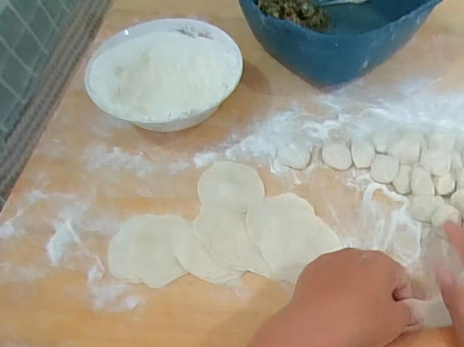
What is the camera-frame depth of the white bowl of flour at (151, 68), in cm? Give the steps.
Edges: (84, 75), (242, 75)
Physical size parallel to the image plane ≈ 17.4 cm
Size in pixels = 242 − 84 = 158 px
Focal length ≈ 410 px
Depth = focal length × physical size / size in pixels = 410 × 17.4 / 158 = 45.2 cm
